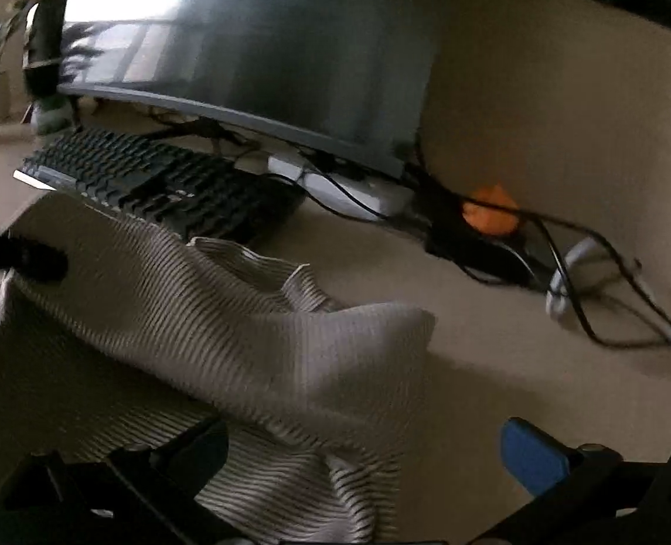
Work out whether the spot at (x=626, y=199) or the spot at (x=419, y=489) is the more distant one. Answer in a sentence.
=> Given the spot at (x=626, y=199) and the spot at (x=419, y=489), the farther one from the lens is the spot at (x=626, y=199).
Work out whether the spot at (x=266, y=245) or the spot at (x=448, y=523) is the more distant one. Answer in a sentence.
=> Given the spot at (x=266, y=245) and the spot at (x=448, y=523), the farther one from the lens is the spot at (x=266, y=245).
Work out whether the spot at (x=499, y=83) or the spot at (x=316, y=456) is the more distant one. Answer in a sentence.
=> Given the spot at (x=499, y=83) and the spot at (x=316, y=456), the farther one from the lens is the spot at (x=499, y=83).
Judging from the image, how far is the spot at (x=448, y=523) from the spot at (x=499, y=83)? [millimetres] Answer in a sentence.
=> As the crow flies, the spot at (x=448, y=523) to the spot at (x=499, y=83) is 398 mm.
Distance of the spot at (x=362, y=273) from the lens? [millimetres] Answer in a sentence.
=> Looking through the camera, the spot at (x=362, y=273) is about 393 mm away.
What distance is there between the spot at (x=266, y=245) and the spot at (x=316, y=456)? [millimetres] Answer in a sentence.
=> The distance separating the spot at (x=266, y=245) and the spot at (x=316, y=456) is roughly 252 mm.
